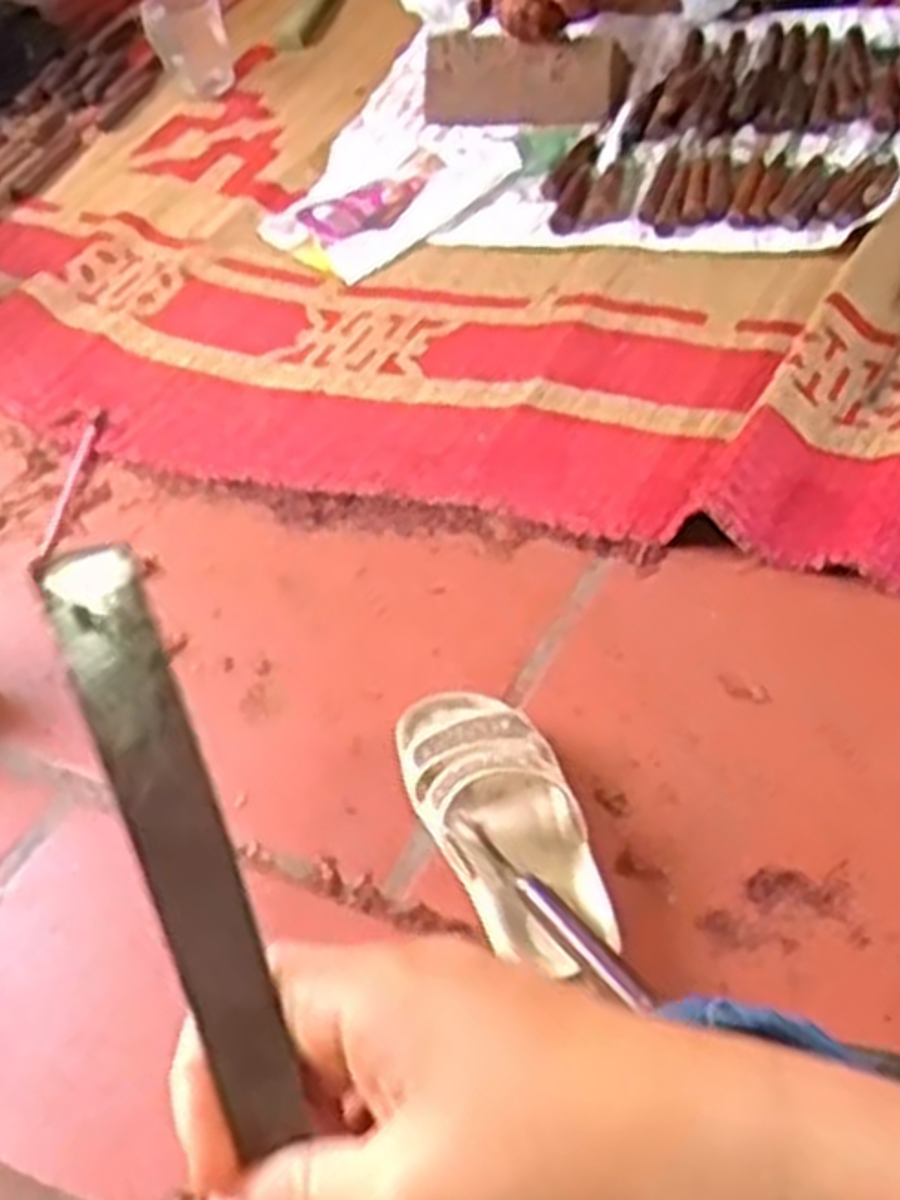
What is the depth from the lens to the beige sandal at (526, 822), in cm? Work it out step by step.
Edges: (426, 696), (587, 980)
Physical size parallel to the image plane ≈ 20.2 cm
Size in pixels = √((587 − 426)² + (980 − 696)²) = 326 px
Focal length ≈ 1400 px
Distance = focal length × physical size / size in pixels = 1400 × 20.2 / 326 = 86.7 cm
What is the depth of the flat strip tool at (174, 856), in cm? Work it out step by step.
Edges: (80, 551), (283, 1145)
Physical size parallel to the image plane ≈ 13.2 cm
Size in pixels = √((283 − 80)² + (1145 − 551)²) = 628 px
Distance = focal length × physical size / size in pixels = 1400 × 13.2 / 628 = 29.4 cm
